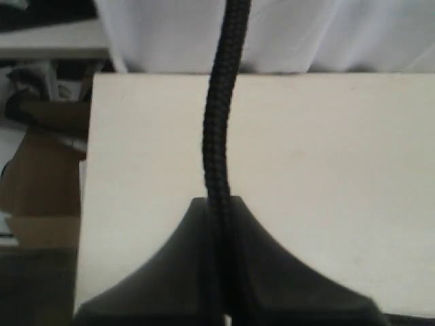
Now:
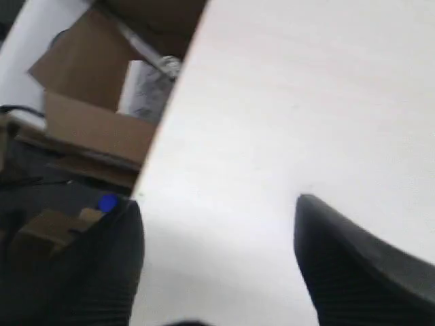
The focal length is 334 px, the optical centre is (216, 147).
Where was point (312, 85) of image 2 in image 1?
[193, 177]
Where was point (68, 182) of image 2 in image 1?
[62, 276]
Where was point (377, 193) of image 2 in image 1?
hidden
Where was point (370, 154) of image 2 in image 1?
hidden
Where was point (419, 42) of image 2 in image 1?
[266, 118]
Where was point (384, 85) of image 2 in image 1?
[247, 159]
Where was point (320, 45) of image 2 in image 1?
[193, 144]
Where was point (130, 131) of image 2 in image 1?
hidden
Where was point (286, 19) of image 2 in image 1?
[163, 132]
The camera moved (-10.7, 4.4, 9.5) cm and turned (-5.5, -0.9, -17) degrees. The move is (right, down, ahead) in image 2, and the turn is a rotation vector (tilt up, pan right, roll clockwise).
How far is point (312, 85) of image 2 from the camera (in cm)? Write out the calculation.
Match in image 1: (193, 177)
Lens distortion: small
Without the rotation = (193, 177) rotated by (5.5, 0.9, 17) degrees = (195, 138)
Parallax in x = 195 − 312 = -117 px
Pixels from centre = 195 − 216 = -21 px
Depth = (focal length × move right − pixels from centre × move ahead) ÷ parallax = (334 × (-10.7) − (-21) × 9.5) ÷ (-117) = (-3573.8 − (-199.5)) ÷ (-117) = -3374.3 ÷ (-117) = 28.8 cm
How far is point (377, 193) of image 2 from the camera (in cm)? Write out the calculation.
Match in image 1: hidden, so can't triangulate
Depth ≈ 27.3 cm
